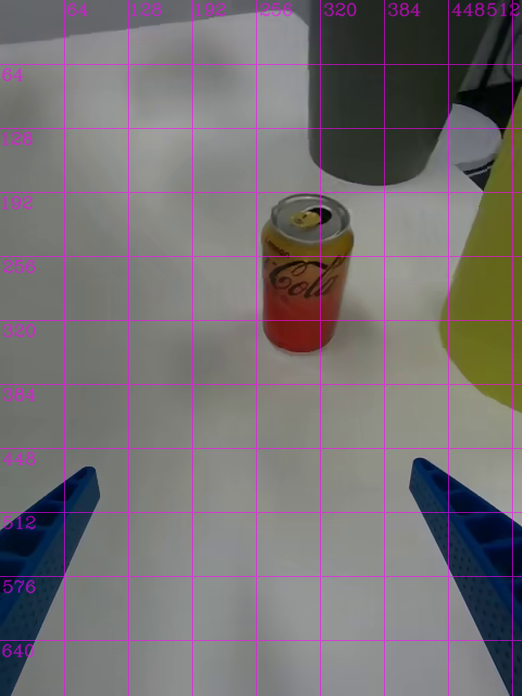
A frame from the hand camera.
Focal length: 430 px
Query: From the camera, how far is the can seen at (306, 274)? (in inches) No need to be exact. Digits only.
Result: 11
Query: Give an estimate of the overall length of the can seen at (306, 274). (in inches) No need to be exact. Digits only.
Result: 5
